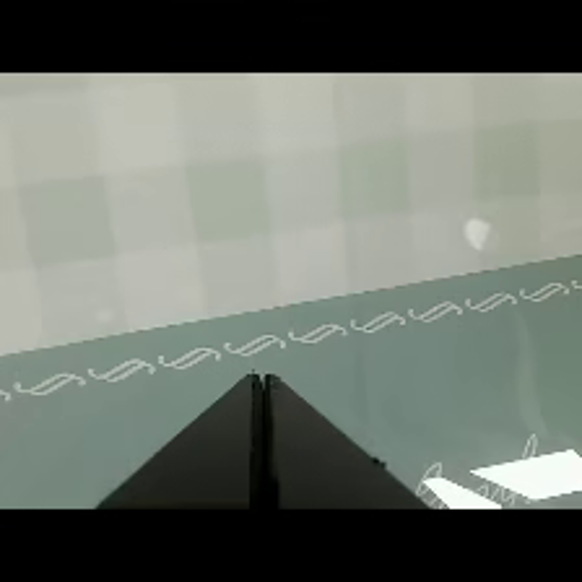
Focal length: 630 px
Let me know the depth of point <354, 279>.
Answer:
337 millimetres
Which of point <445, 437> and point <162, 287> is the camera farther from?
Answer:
Point <445, 437>
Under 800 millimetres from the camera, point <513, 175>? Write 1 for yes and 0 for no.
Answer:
1
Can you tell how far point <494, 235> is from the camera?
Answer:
352 millimetres
